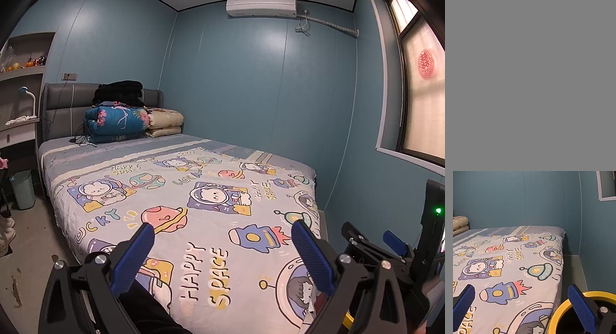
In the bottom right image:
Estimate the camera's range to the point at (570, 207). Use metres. 1.59 m
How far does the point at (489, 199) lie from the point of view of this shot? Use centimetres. 179 cm
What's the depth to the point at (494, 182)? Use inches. 65 in
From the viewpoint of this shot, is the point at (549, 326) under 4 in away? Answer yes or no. no
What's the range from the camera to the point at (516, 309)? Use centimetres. 35 cm
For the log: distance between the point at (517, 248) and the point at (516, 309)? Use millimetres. 567 mm
